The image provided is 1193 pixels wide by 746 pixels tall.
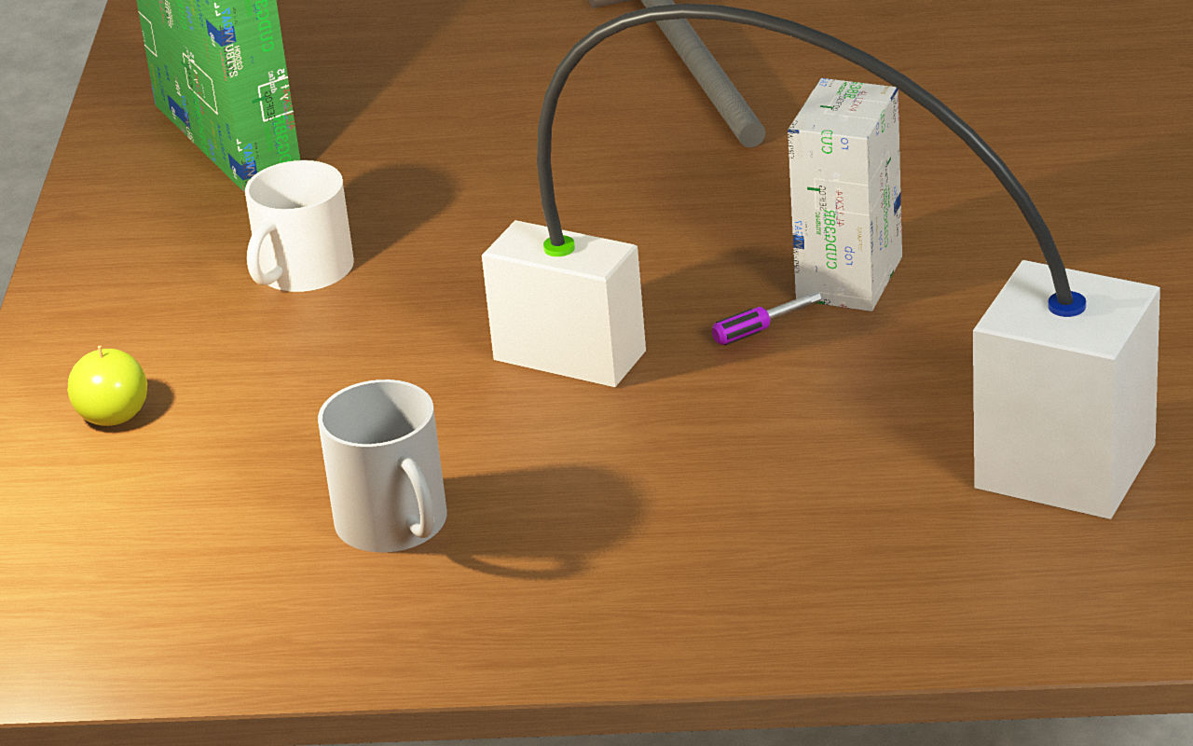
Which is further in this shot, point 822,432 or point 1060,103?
point 1060,103

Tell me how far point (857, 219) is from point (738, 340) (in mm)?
137

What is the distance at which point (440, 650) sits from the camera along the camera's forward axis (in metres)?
2.217

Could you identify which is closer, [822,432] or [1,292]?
[822,432]

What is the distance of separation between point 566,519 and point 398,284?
0.372 meters

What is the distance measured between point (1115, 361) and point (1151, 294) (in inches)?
3.33

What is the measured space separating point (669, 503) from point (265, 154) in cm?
61.6

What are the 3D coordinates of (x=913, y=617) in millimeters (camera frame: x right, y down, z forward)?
(225, 173, 2207)

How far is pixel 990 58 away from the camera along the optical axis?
2866 millimetres

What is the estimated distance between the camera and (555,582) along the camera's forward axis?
2272mm

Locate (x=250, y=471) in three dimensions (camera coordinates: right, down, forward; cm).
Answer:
(-26.9, 7.6, 241.6)

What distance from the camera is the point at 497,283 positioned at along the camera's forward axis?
2468 millimetres

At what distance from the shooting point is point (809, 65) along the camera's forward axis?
288.1 centimetres

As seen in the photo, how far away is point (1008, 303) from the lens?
226.6 cm

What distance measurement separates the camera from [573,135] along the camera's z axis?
2808mm

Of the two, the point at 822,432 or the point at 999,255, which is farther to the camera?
the point at 999,255

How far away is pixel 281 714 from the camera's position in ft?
7.130

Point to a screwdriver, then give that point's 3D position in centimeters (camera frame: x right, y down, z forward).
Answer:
(756, 320), at (12.9, -4.2, 250.8)
